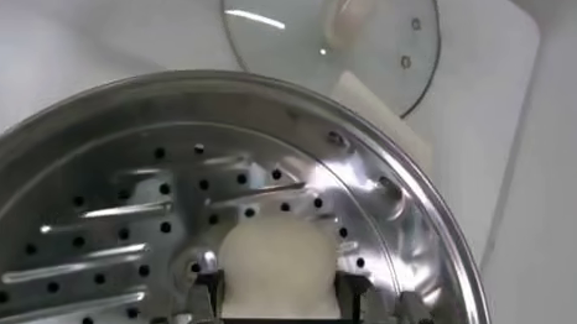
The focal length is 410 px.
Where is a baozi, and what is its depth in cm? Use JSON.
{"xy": [279, 265], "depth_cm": 22.8}
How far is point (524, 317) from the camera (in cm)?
42.9
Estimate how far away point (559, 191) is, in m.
0.457
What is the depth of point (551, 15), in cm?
59.0
